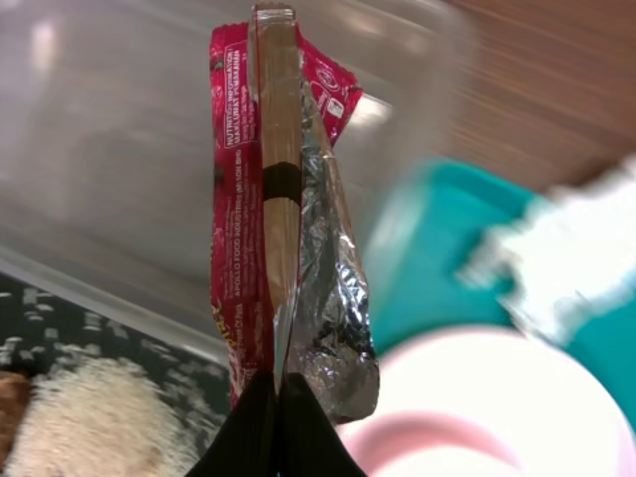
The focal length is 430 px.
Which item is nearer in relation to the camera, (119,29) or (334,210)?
(334,210)

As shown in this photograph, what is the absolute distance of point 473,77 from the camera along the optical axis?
304 mm

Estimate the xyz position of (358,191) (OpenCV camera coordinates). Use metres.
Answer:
(0.026, -0.032, 0.295)

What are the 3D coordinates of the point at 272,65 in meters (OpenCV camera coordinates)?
(-0.011, -0.040, 0.100)

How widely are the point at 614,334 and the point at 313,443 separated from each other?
30.9 cm

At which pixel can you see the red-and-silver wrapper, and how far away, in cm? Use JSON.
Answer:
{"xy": [239, 265], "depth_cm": 9.8}

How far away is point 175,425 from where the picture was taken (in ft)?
0.944

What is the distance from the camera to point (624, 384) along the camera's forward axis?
0.300m

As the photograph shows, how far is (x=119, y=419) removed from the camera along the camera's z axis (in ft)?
0.932

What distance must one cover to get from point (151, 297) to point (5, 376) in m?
0.109

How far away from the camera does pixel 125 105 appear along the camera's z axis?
0.291 metres

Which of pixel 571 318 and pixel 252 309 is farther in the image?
pixel 571 318

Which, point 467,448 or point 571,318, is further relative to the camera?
point 571,318

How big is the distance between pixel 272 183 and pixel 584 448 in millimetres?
300

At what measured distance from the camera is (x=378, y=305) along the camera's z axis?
293mm

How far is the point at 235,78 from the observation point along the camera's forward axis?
4.14 inches

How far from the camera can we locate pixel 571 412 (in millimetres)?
285

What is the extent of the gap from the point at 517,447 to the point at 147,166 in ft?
1.024
